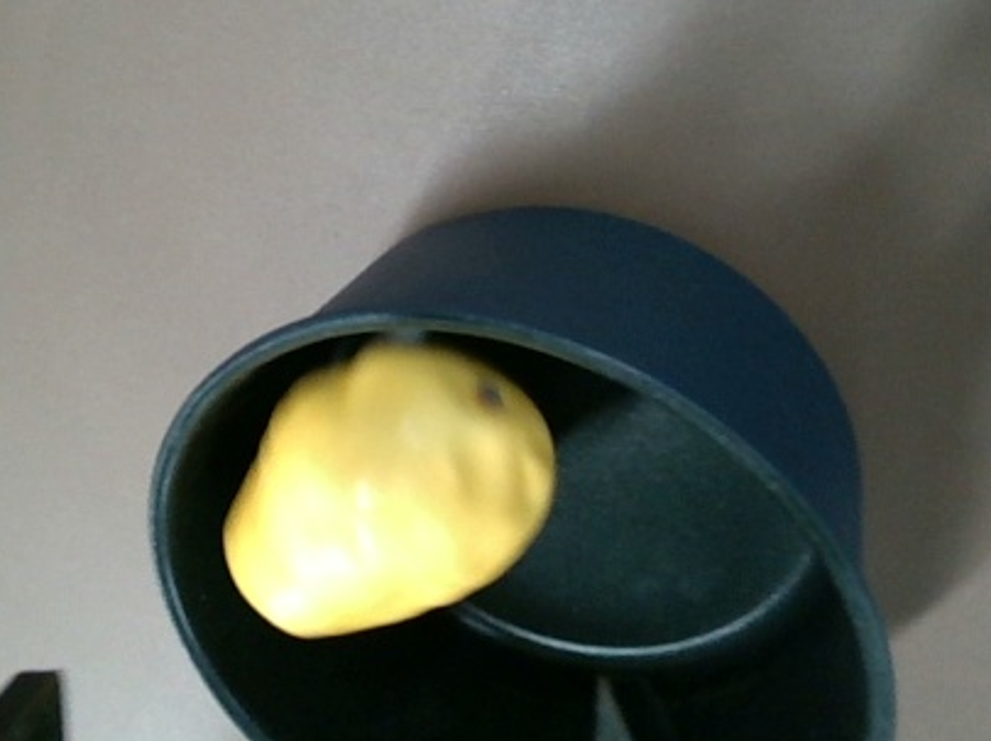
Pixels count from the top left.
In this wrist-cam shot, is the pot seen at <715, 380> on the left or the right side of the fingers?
Right
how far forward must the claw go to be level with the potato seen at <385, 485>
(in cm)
~5.1 cm
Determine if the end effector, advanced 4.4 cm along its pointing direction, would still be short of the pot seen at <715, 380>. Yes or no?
No
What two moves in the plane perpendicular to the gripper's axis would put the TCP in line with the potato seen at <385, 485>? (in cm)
Right 0.7 cm, up 2.5 cm
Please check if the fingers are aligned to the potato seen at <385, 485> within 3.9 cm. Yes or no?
Yes
